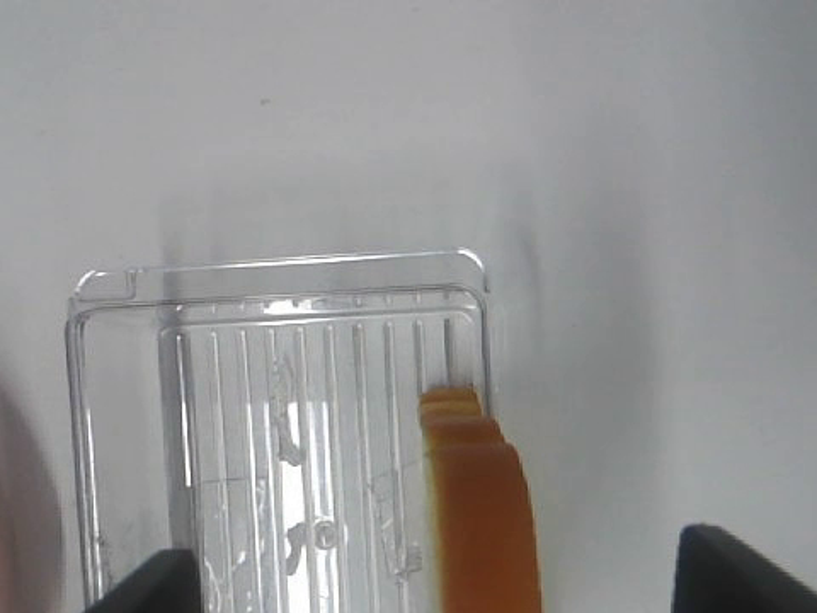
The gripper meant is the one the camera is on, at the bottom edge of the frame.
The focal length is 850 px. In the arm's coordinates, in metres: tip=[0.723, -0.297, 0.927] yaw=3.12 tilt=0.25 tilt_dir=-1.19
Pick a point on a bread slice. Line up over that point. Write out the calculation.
Bread slice: at (487, 574)
Where the gripper would land: (443, 490)
Offset right in the picture ≈ 0.009 m
Offset up in the picture ≈ -0.015 m
Picture right, in the arm's axes = (cos(yaw), sin(yaw)) = (cos(3.12), sin(3.12)) = (-1.000, 0.022)
Picture up, in the arm's axes = (-sin(yaw), cos(yaw)) = (-0.022, -1.000)
Move = offset right × picture right + offset up × picture up = 0.009 × (-1.000, 0.022) + (-0.015) × (-0.022, -1.000) = (-0.009, 0.015) m
New position = tip + move = (0.723, -0.297) + (-0.009, 0.015) = (0.714, -0.282) m
Length of the move = √((-0.009)² + 0.015²) = 0.017 m
Lined up before the move (within 0.02 m)? 0.017 < 0.02, so yes
